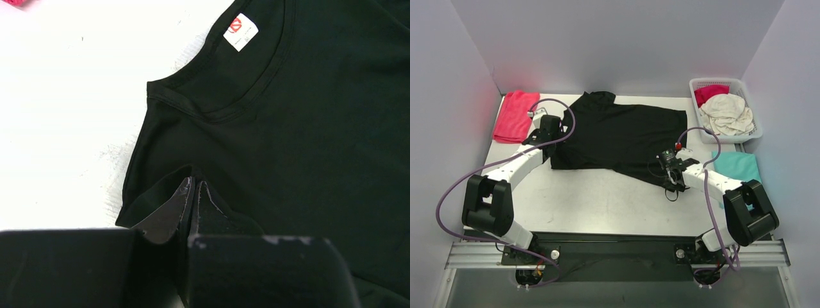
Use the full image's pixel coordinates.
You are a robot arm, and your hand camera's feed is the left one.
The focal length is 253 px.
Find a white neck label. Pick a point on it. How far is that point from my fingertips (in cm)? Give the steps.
Where the fingertips would meet: at (194, 186), depth ~ 14.9 cm
White neck label: at (241, 31), depth ~ 24.2 cm
Forward = object depth - fingertip depth = 24.2 - 14.9 = 9.3 cm
Right of the fingertips ~ 4.2 cm
Down from the fingertips ~ -13.8 cm
Distance = sqrt(forward**2 + right**2 + down**2) = sqrt(9.3**2 + 4.2**2 + (-13.8)**2) = 17.2 cm
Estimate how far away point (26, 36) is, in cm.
21.4
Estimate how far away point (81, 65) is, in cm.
22.4
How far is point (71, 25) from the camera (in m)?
0.22
